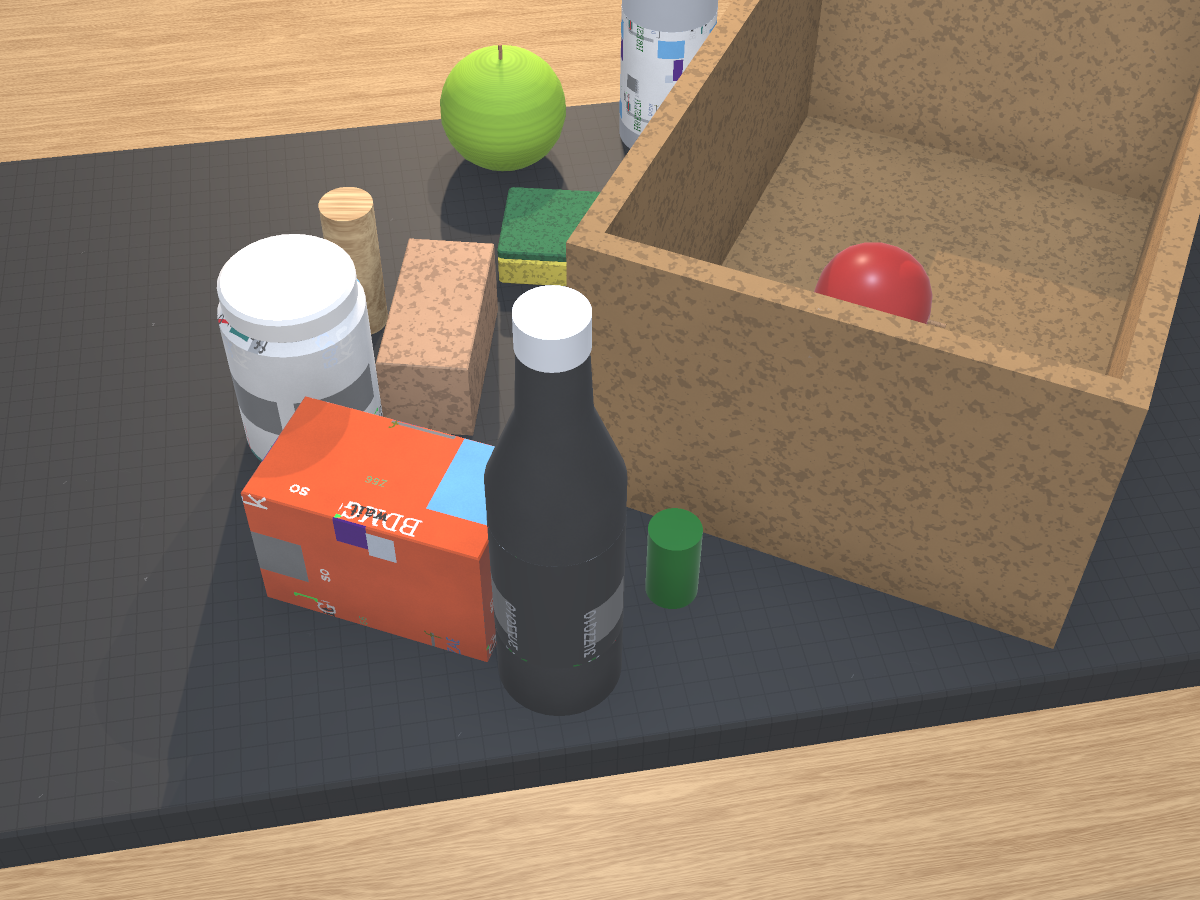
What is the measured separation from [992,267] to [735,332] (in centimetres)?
31.1

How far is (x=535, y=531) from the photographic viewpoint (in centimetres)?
61.8

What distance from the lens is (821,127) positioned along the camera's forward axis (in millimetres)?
1026

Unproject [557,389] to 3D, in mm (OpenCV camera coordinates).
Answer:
(-16, -23, 577)

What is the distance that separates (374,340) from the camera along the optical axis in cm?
88.9

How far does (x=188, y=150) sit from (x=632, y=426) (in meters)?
0.426

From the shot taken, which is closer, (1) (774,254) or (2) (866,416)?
(2) (866,416)

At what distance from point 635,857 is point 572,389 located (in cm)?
92.9

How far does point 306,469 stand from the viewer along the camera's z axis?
713 millimetres

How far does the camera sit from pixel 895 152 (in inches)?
39.69

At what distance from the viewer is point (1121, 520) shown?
31.55 inches

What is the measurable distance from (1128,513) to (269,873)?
35.79 inches

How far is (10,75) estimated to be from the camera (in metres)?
2.250

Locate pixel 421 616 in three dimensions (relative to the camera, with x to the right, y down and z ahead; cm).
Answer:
(-8.5, 8.0, 72.8)

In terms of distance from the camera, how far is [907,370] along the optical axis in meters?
0.658

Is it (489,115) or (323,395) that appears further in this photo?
(489,115)

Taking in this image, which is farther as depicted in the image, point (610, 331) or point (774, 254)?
point (774, 254)
